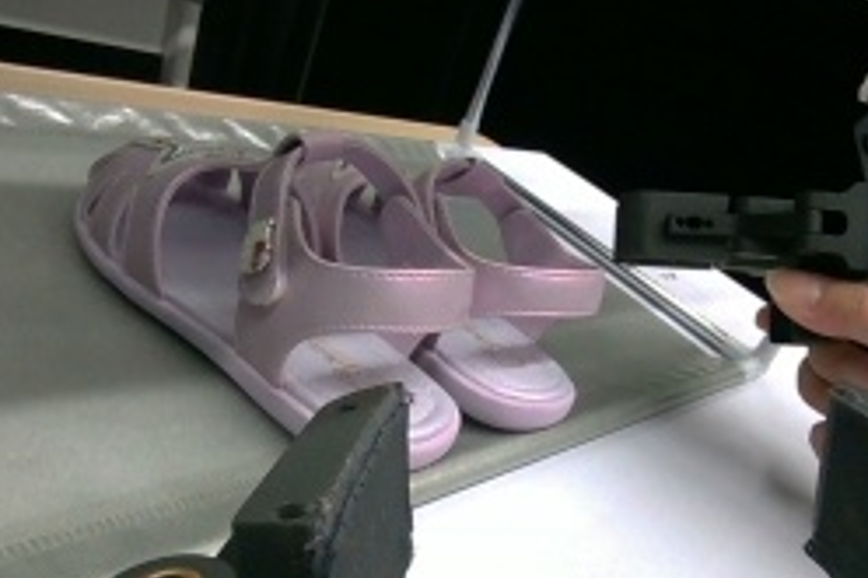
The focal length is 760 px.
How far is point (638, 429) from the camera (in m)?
0.325
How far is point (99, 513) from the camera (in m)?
0.179
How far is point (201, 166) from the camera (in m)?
0.247
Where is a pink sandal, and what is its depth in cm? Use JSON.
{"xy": [274, 250], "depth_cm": 20.3}
